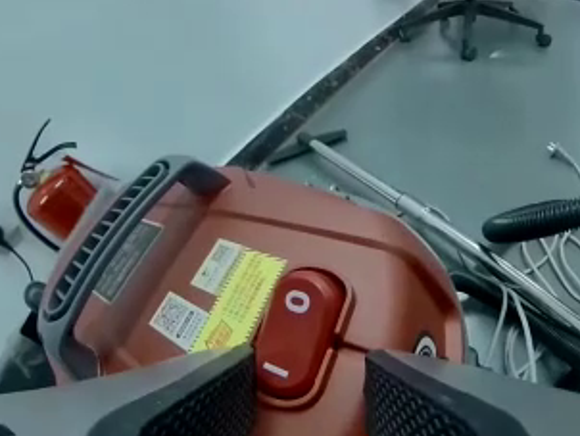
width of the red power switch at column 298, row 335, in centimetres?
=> 3.4 centimetres.
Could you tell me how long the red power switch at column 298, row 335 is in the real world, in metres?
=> 0.059 metres.
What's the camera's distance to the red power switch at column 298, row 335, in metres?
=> 0.123 metres.
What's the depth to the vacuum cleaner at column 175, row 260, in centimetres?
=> 15.1 centimetres.
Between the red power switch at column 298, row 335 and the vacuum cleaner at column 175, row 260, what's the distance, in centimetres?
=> 8.0 centimetres.
